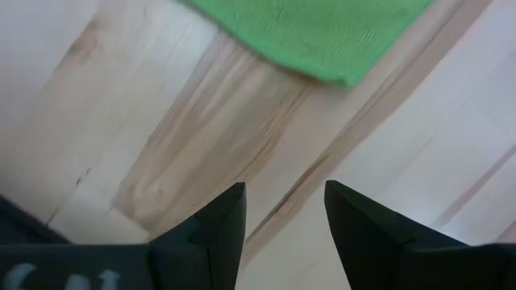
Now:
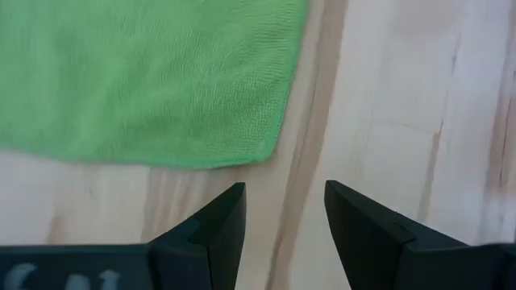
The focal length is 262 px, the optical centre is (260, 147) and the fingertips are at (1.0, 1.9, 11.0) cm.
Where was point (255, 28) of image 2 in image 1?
out of view
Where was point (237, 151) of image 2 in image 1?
[317, 64]
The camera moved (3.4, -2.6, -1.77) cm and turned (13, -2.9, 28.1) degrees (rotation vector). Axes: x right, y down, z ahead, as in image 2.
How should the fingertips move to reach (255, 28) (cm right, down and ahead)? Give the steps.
In image 1: out of view, so can't triangulate
Estimated depth ~ 16.7 cm
Right of the camera = (x - centre x) * depth / focal length = (255 - 260) * 16.7 / 262 = -0.3 cm
Down from the camera = (y - centre y) * depth / focal length = (28 - 147) * 16.7 / 262 = -7.6 cm
From the fingertips = (right, down, depth) - fingertips = (-0.3, -7.6, 16.7) - (1.0, 1.9, 11.0) = (-1.3, -9.5, 5.7) cm
Between the fingers? no
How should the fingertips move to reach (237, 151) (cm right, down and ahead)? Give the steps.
In image 1: (317, 64)
Lens distortion: small
Without the rotation = (317, 64) rotated by (-13, 2.9, -28.1) degrees = (297, 104)
Parallax in x = 297 - 237 = 60 px
Pixels from centre = 297 - 260 = 37 px
Depth = (focal length * move right - pixels from centre * move ahead) / parallax = (262 * 3.4 - 37 * (-1.77)) / 60 = (890.8 - (-65.49)) / 60 = 956.29 / 60 = 15.9 cm
Right of the camera = (x - centre x) * depth / focal length = (237 - 260) * 15.9 / 262 = -1.4 cm
Down from the camera = (y - centre y) * depth / focal length = (151 - 147) * 15.9 / 262 = 0.2 cm
From the fingertips = (right, down, depth) - fingertips = (-1.4, 0.2, 15.9) - (1.0, 1.9, 11.0) = (-2.4, -1.7, 4.9) cm
Between the fingers? no
